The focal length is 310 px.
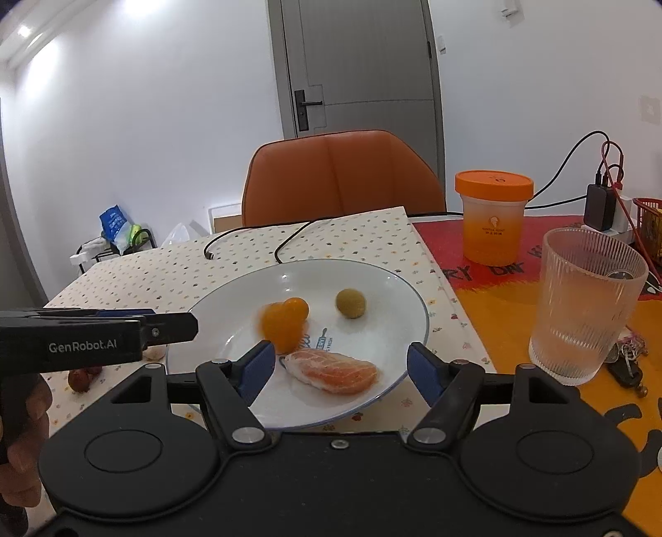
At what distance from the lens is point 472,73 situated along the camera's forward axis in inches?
41.27

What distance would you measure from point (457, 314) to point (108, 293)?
0.513 m

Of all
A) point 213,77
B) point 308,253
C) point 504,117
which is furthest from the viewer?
point 213,77

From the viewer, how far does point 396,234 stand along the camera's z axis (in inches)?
18.46

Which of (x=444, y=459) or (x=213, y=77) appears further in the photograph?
(x=213, y=77)

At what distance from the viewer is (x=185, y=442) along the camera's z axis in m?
0.049

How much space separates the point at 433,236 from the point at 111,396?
45.4cm

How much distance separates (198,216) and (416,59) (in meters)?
1.587

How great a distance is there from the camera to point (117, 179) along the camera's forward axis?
1599 mm

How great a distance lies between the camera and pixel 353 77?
1.426m

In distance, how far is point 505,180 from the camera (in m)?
0.320

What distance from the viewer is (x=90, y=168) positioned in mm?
1537

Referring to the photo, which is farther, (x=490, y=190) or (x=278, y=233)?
(x=278, y=233)

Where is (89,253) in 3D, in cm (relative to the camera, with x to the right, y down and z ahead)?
(-169.2, -13.1, 157.6)

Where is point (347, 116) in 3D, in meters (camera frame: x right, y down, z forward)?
(0.039, -0.846, 1.526)

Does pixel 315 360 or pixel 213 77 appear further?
pixel 213 77

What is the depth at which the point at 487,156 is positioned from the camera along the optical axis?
44.47 inches

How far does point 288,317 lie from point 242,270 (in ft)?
0.688

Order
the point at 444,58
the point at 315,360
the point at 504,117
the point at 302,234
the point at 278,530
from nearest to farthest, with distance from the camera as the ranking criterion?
the point at 278,530 → the point at 315,360 → the point at 302,234 → the point at 504,117 → the point at 444,58

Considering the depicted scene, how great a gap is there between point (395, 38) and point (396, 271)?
1.617 meters

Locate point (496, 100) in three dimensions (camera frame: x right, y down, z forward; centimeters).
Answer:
(59.2, -65.5, 93.0)

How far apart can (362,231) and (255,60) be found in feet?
4.893

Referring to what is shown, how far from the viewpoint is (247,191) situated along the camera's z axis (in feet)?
1.992
